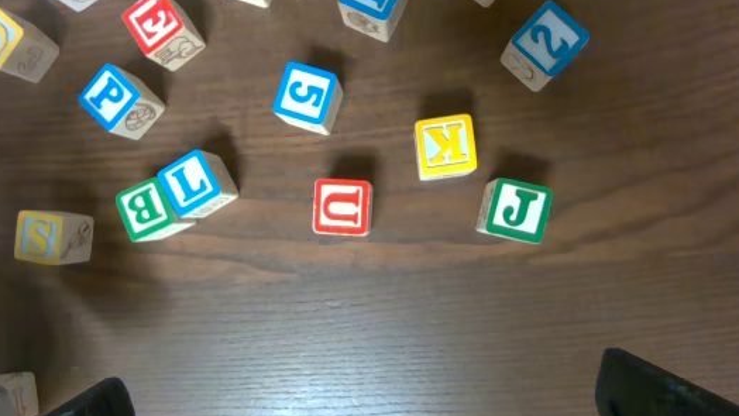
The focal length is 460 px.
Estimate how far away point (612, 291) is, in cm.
26.5
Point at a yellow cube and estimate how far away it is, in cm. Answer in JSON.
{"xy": [444, 133], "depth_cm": 24.4}
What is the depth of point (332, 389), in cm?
28.7
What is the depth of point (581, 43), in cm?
23.4
